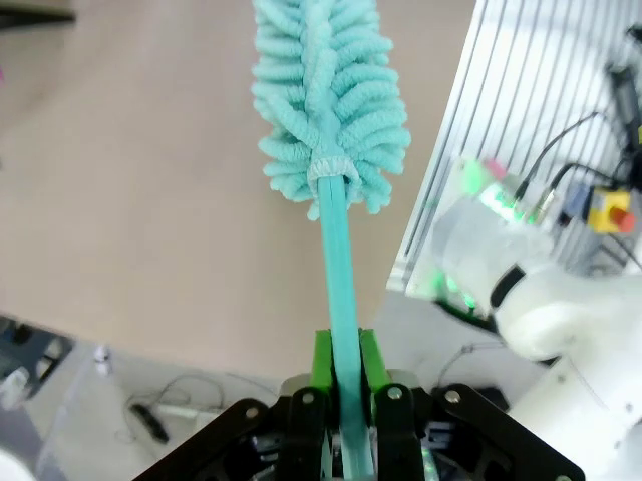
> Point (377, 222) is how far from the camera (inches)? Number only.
15.4
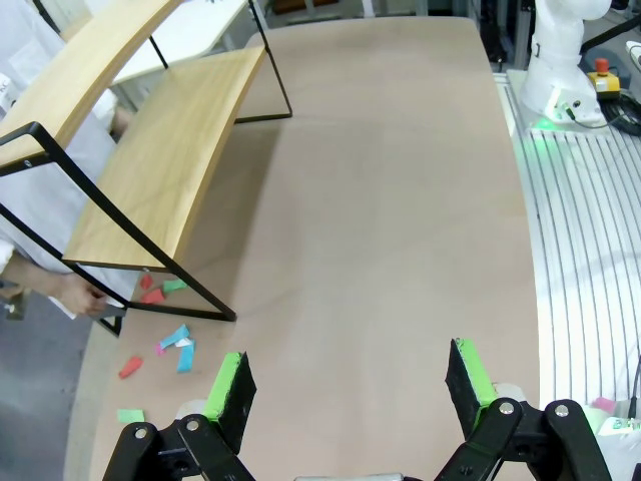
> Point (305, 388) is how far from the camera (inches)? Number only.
16.3
